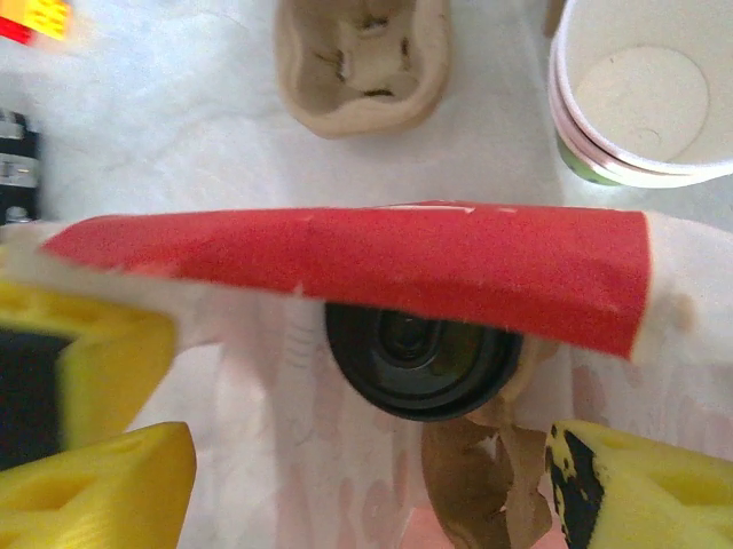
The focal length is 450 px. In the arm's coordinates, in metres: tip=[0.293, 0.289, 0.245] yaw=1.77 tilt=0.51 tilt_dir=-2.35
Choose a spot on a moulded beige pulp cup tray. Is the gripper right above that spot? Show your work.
Moulded beige pulp cup tray: pixel (361, 56)
Where the gripper would land: (466, 312)
Offset right in the image ≈ -0.066 m
Offset up in the image ≈ 0.177 m
Image right, in the arm's axes = (cos(yaw), sin(yaw)) = (cos(1.77), sin(1.77)) = (-0.198, 0.980)
Image up, in the arm's axes = (-sin(yaw), cos(yaw)) = (-0.980, -0.198)
Move = offset right × image right + offset up × image up = -0.066 × (-0.198, 0.980) + 0.177 × (-0.980, -0.198) = (-0.160, -0.100) m
Goal = tip + move = (0.293, 0.289) + (-0.160, -0.100) = (0.133, 0.189) m
Length of the move = √((-0.160)² + (-0.100)²) = 0.189 m
Lined up (within 0.02 m)? 0.189 ≥ 0.02, so no
